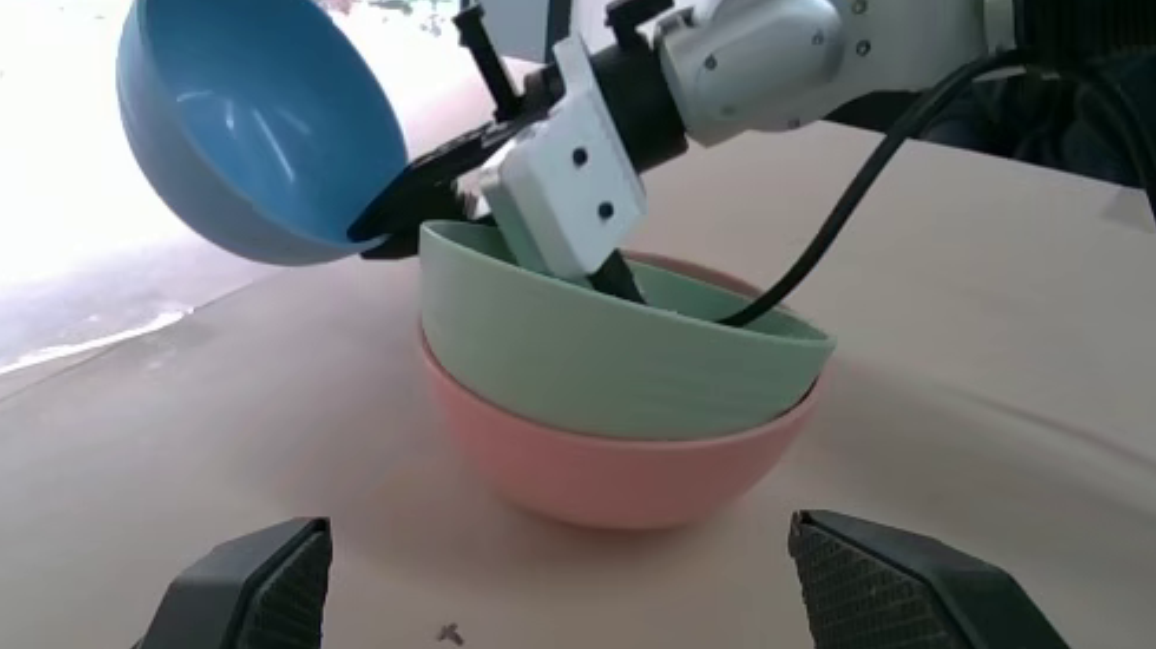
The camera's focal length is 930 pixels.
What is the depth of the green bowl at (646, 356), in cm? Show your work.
Physical size ≈ 11.4 cm
Edge pixels: (422, 304), (805, 394)
Size in pixels = √((805 - 422)² + (394 - 304)²) = 393 px
Depth = focal length · physical size / size in pixels = 930 · 11.4 / 393 = 27.0 cm
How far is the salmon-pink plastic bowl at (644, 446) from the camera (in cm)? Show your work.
Physical size ≈ 9.9 cm
Edge pixels: (449, 426), (778, 461)
Size in pixels = √((778 - 449)² + (461 - 426)²) = 331 px
Depth = focal length · physical size / size in pixels = 930 · 9.9 / 331 = 27.8 cm
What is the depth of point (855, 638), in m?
0.088
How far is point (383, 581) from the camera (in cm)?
27.9
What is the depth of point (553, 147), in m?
0.267
